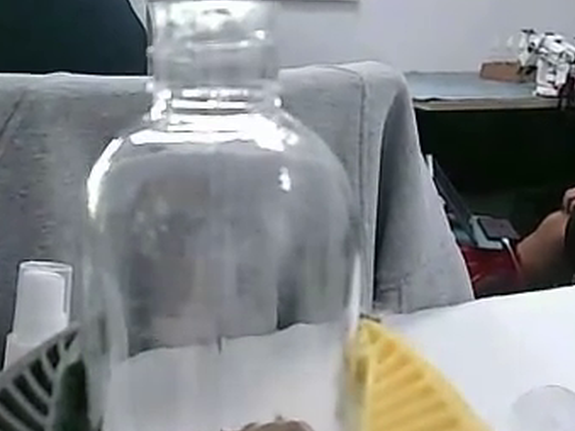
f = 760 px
- Estimate the distance from the camera to the point at (90, 92). (in mm) A rough figure will do.
- 442 mm
- How far is the point at (219, 179) from where the picture was taken? (in mm) A rough figure will do.
- 104 mm
- The point at (407, 22): how much farther than the point at (104, 421)? (in mm) A rough figure will do.
- 2857 mm
- Out of the point at (151, 258) and the point at (323, 109), which one is the farther away?
- the point at (323, 109)
